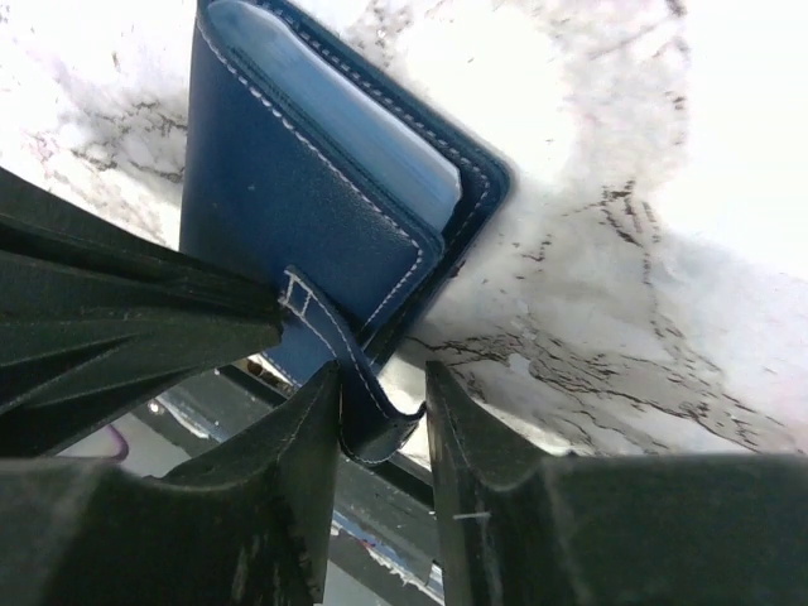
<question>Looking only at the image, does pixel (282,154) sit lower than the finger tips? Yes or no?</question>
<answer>No.</answer>
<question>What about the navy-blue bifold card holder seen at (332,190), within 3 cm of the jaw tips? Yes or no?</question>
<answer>No.</answer>
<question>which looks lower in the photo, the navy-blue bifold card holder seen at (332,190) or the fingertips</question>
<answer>The fingertips.</answer>
